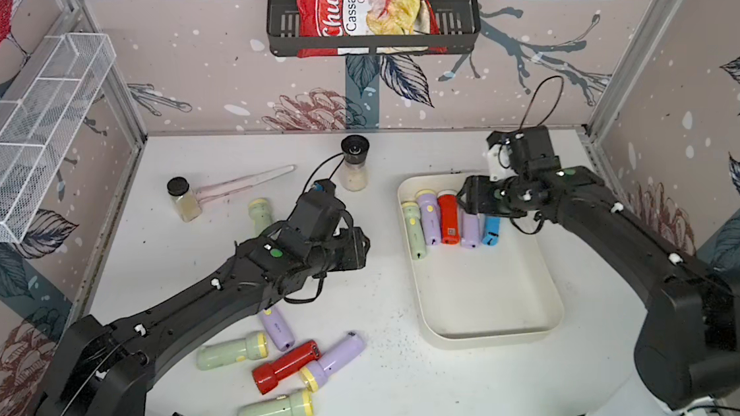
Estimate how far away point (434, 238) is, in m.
0.997
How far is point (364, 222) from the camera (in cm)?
104.8
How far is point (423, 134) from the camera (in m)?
1.284
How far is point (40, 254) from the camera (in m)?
0.894
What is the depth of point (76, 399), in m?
0.416
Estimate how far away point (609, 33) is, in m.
1.064
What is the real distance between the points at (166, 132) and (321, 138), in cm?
41.1
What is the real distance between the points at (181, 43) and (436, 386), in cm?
88.6
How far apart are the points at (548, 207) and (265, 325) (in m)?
0.540
